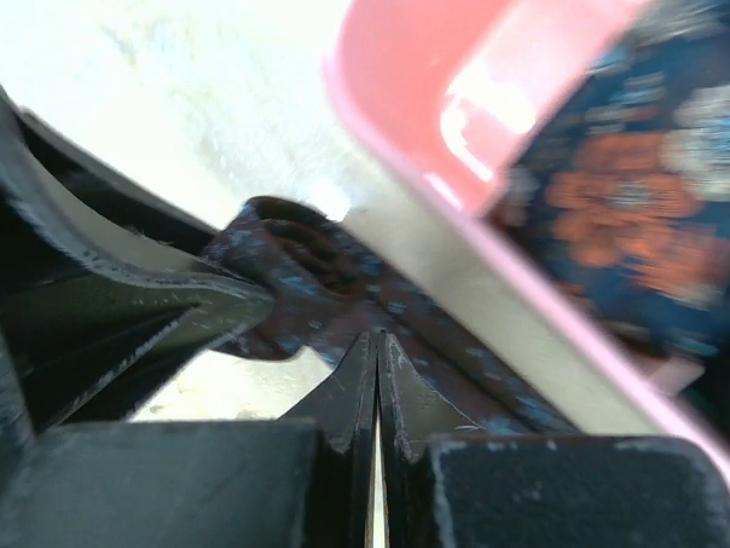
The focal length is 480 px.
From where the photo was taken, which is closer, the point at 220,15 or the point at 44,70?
the point at 220,15

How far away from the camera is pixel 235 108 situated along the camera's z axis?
23.1cm

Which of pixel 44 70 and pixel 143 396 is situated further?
pixel 44 70

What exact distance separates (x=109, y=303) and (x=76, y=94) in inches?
8.60

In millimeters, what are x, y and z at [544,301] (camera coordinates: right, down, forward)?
(41, 6, 108)

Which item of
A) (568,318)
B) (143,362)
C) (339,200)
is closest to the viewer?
(568,318)

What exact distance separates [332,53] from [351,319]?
0.10 metres

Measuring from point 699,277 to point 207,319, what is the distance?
0.13 meters

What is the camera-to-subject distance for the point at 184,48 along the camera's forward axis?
0.24 metres

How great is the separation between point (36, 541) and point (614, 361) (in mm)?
106

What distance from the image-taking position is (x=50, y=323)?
0.314 feet

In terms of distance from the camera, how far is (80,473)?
3.2 centimetres

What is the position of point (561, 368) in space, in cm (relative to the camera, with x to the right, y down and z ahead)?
(7.9, 3.8, 18.7)

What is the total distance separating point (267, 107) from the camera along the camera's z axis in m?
0.23

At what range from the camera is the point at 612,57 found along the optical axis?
10.1cm

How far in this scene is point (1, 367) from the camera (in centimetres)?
7.3

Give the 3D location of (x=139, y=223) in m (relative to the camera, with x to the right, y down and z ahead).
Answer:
(-0.061, -0.014, 0.131)

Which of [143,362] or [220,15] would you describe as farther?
[220,15]

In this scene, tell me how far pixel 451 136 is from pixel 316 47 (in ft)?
0.25

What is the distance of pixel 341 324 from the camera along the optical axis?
18.8 centimetres

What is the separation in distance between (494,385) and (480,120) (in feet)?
0.35

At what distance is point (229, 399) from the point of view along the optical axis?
0.25m

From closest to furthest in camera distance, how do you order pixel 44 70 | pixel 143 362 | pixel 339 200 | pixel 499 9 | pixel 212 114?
pixel 143 362, pixel 499 9, pixel 339 200, pixel 212 114, pixel 44 70
